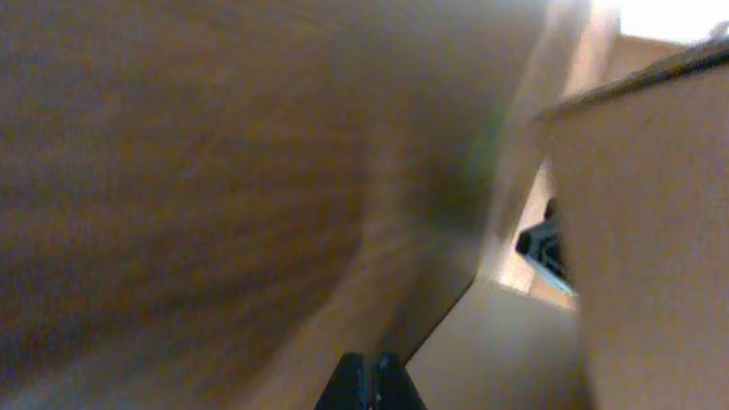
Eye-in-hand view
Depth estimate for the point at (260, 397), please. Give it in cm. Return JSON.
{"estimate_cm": 10.3}
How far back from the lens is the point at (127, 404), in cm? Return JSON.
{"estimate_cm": 6.9}
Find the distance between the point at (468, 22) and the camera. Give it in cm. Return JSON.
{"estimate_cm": 13.8}
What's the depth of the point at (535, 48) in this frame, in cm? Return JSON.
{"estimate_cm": 22.2}
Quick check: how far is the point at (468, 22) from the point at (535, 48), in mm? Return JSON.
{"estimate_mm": 100}
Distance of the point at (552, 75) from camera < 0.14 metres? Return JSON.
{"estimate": false}
